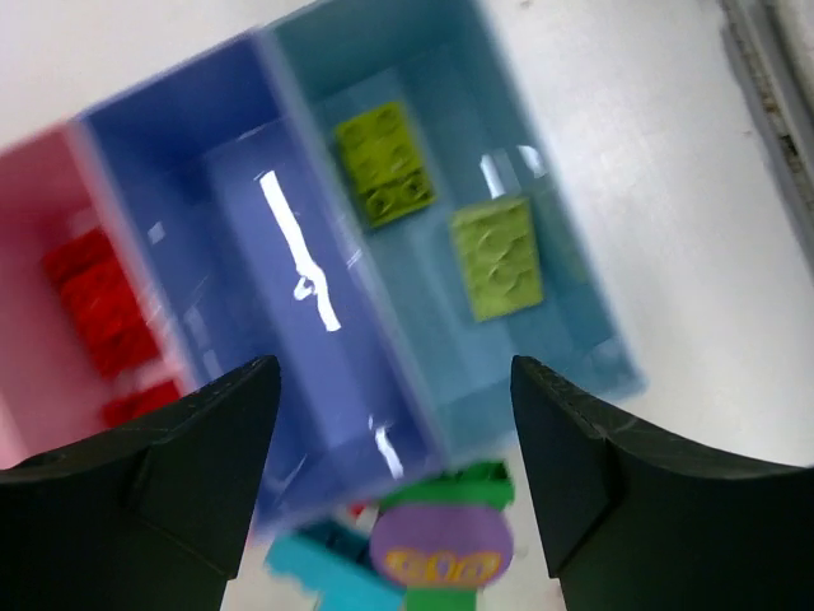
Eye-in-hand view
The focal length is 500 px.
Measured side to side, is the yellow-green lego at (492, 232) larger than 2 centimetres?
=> yes
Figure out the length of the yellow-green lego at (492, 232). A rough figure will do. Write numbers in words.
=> five centimetres
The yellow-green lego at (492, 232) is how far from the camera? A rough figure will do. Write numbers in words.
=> twenty-two centimetres
